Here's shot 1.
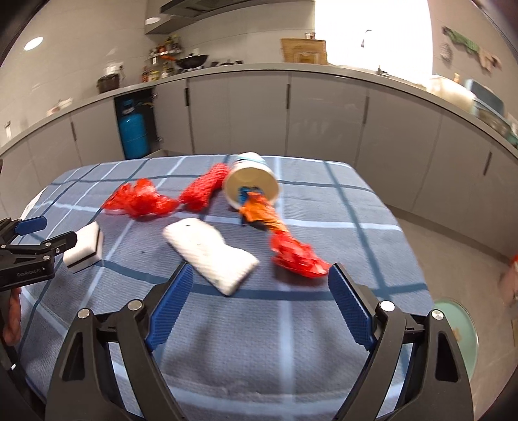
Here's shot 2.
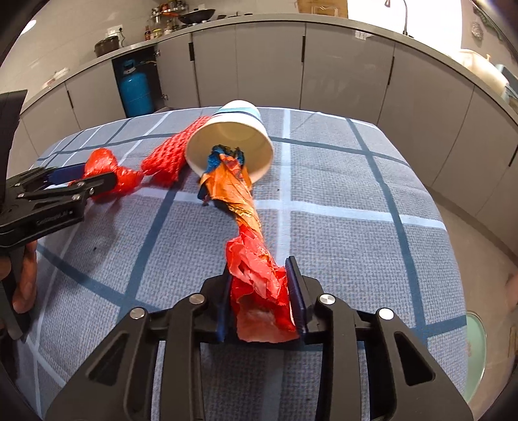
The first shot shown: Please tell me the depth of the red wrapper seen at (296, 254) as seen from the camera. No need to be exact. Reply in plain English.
The distance from the camera to the red wrapper seen at (296, 254) comes out to 0.16 m.

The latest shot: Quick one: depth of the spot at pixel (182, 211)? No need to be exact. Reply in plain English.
Judging by eye, the spot at pixel (182, 211) is 0.16 m from the camera.

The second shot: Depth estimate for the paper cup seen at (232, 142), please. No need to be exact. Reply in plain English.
The camera sees the paper cup seen at (232, 142) at a depth of 0.16 m.

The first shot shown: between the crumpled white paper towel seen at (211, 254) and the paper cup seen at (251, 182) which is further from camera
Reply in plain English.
Between the paper cup seen at (251, 182) and the crumpled white paper towel seen at (211, 254), the one that lies farther from the camera is the paper cup.

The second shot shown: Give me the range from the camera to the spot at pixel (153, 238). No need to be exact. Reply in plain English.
The camera sees the spot at pixel (153, 238) at a depth of 0.14 m.

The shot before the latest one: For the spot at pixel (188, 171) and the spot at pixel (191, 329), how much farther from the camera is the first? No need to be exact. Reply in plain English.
Behind the spot at pixel (191, 329), at a greater camera distance, sits the spot at pixel (188, 171), by 0.22 m.

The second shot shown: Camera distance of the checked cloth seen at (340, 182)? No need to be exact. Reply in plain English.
In camera coordinates, the checked cloth seen at (340, 182) has a depth of 0.18 m.

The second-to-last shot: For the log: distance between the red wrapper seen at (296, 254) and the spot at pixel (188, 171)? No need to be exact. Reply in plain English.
As the crow flies, the red wrapper seen at (296, 254) to the spot at pixel (188, 171) is 0.28 m.

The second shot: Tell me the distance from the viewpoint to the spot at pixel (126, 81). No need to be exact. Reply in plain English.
Seen from the camera, the spot at pixel (126, 81) lies at a depth of 1.11 m.

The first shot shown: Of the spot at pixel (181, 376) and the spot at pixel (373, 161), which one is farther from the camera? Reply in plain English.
Between the spot at pixel (373, 161) and the spot at pixel (181, 376), the greater distance from the camera belongs to the spot at pixel (373, 161).

